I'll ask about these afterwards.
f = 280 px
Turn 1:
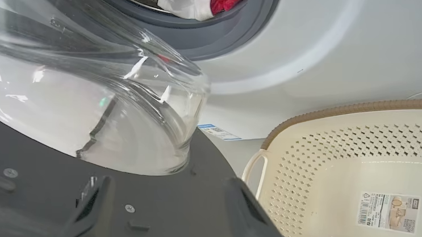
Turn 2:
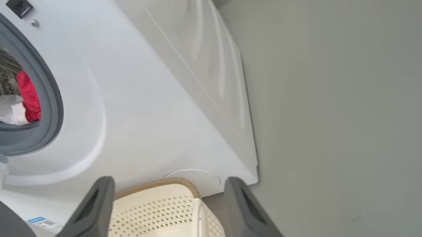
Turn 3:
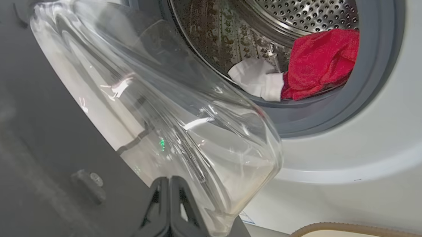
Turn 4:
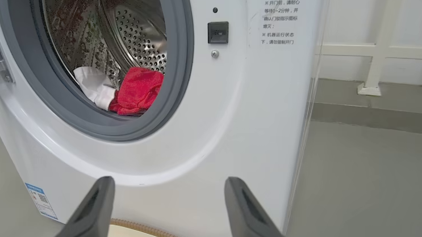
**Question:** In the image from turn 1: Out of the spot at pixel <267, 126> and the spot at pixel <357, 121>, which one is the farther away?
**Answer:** spot at pixel <267, 126>

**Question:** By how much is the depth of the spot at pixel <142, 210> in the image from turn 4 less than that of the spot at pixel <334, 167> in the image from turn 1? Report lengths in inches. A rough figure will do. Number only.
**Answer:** 3

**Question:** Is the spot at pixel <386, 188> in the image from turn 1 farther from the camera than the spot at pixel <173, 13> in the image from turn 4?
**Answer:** yes

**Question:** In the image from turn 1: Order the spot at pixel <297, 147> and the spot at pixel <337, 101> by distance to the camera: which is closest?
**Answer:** spot at pixel <337, 101>

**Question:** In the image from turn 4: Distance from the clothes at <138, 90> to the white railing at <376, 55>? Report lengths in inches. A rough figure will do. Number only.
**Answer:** 34

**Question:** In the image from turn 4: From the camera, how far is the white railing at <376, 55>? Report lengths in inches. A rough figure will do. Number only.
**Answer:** 40

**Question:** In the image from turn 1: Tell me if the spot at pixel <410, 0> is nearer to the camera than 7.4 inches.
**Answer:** no

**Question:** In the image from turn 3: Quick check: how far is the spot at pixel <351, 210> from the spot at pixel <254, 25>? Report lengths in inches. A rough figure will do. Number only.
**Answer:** 17

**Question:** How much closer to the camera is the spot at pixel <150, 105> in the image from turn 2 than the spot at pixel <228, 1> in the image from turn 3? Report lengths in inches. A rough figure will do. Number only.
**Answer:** 11

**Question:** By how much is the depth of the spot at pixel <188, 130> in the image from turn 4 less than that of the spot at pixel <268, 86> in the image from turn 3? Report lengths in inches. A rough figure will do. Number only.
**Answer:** 3

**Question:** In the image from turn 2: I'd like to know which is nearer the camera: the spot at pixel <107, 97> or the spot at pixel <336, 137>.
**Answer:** spot at pixel <107, 97>

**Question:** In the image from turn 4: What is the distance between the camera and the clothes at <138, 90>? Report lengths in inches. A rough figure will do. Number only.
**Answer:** 19

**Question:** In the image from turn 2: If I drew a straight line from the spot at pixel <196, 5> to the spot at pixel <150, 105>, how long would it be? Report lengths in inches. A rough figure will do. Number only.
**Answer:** 11

